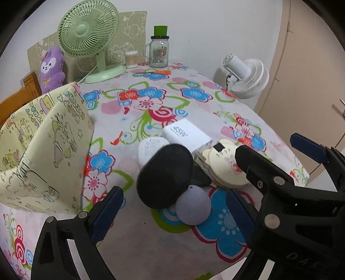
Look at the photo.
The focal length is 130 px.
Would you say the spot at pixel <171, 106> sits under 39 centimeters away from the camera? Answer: Yes
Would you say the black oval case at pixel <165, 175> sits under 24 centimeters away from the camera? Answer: Yes
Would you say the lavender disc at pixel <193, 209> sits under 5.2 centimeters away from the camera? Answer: No
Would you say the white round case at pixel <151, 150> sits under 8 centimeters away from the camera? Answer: No
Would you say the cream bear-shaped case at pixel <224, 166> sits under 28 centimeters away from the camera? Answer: Yes
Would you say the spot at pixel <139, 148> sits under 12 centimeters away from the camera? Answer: No
